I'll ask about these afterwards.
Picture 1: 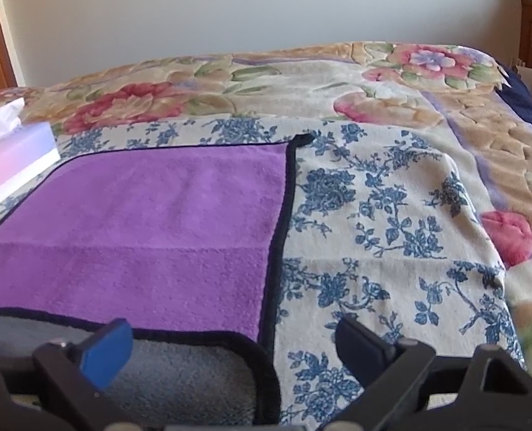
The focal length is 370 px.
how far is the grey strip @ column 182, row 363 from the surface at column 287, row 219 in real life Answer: roughly 141 mm
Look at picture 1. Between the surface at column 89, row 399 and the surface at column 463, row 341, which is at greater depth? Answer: the surface at column 463, row 341
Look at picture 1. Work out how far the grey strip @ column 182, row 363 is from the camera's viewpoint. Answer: roughly 168 mm
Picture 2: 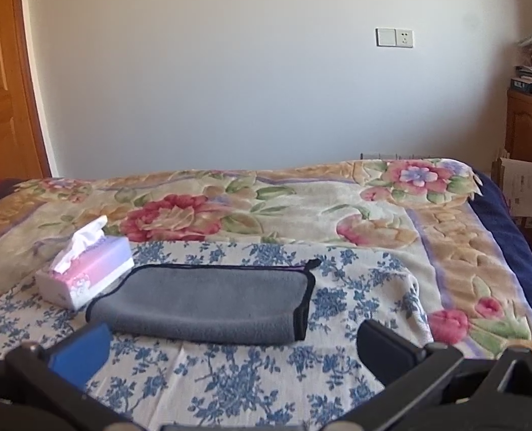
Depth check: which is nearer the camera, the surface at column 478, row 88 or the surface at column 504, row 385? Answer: the surface at column 504, row 385
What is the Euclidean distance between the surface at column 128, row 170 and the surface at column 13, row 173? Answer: roughly 665 mm
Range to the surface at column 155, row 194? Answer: roughly 1006 mm
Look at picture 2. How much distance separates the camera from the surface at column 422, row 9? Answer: roughly 1430 mm
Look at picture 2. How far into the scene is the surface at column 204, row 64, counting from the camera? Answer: roughly 1691 mm
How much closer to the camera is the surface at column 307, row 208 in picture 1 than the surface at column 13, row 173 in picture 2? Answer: 1379 mm
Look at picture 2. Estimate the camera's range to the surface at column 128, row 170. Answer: roughly 1978 mm
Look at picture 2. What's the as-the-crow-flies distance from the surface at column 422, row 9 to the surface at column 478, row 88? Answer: roughly 457 mm
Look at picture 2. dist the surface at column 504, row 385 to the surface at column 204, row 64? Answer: roughly 1832 mm
